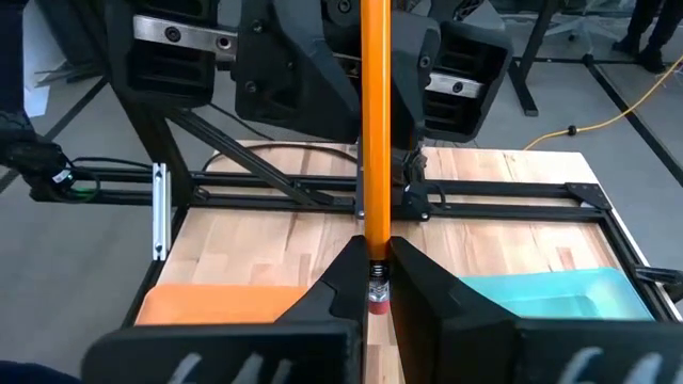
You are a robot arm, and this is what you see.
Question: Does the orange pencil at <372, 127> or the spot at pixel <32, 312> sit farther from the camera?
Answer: The spot at pixel <32, 312> is deeper.

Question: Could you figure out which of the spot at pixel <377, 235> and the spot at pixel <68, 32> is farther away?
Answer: It would be the spot at pixel <68, 32>.

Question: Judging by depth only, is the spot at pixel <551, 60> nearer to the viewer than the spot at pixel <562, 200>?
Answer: No

